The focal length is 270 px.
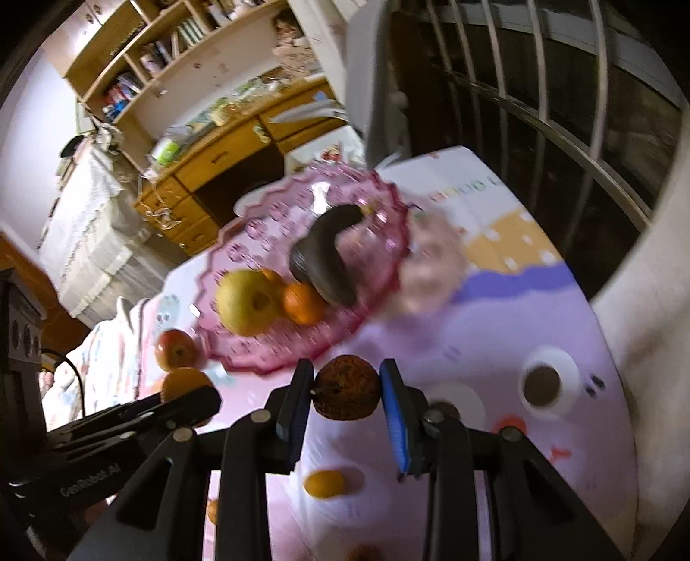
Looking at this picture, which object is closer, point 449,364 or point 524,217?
point 449,364

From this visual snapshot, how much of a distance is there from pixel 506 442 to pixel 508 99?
20.76 inches

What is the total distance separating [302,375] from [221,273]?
0.931ft

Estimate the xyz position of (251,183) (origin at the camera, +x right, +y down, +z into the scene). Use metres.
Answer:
(-0.607, -0.727, 1.504)

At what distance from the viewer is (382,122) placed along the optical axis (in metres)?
0.421

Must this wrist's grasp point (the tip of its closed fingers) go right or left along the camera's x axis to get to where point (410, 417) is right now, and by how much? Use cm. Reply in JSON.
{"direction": "right", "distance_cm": 2.0}

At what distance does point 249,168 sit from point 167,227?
24.29 inches

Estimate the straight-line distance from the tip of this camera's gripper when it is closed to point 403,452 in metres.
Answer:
0.063

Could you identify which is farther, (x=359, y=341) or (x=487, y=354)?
(x=359, y=341)

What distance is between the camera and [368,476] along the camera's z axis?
198mm

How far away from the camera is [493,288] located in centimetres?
24.1

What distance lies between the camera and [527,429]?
167 millimetres

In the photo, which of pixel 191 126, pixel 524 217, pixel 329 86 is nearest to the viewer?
pixel 524 217

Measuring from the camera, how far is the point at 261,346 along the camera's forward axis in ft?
0.858

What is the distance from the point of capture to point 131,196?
41.54 inches

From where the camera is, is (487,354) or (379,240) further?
(379,240)

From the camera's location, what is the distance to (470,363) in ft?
0.711

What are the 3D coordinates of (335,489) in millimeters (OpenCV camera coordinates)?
(-9, 164, 182)

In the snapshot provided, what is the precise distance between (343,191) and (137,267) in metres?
1.547

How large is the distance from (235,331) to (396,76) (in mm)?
716

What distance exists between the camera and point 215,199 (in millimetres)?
1263

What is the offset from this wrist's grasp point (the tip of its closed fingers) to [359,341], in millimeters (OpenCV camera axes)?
(13, 9, 140)

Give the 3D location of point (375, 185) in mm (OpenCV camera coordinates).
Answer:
(33, -128, 283)

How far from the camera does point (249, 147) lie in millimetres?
947

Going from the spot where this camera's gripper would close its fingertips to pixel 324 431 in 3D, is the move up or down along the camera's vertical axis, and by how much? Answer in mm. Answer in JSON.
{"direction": "down", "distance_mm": 95}

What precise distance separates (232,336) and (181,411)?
0.567 ft

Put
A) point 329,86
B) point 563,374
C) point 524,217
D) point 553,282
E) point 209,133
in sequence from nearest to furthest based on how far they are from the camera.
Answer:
point 563,374
point 553,282
point 524,217
point 329,86
point 209,133
